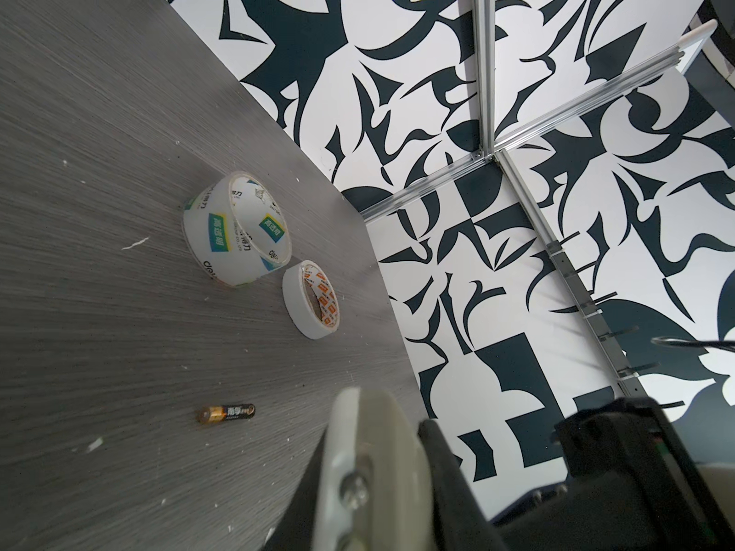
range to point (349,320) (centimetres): 53.1
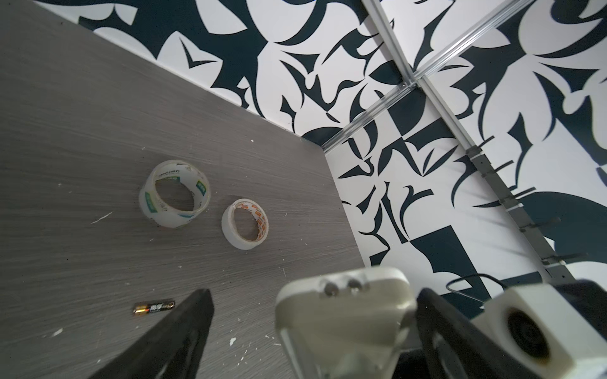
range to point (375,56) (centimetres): 66.7
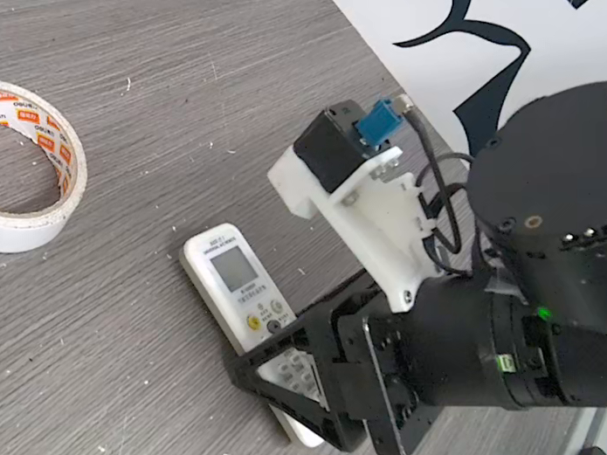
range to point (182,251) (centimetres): 34.6
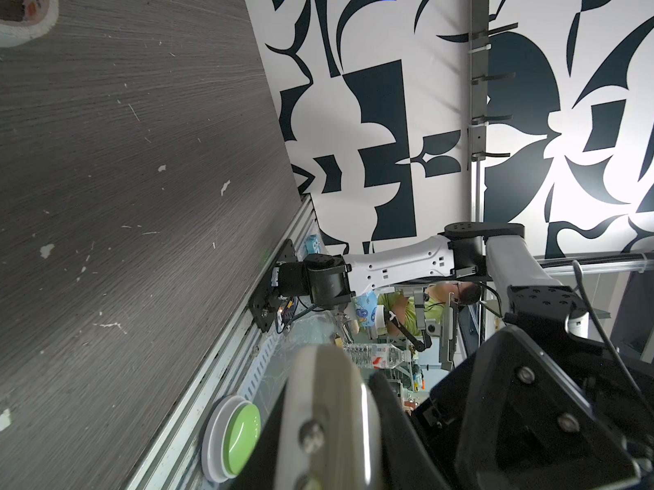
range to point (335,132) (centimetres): 68.8
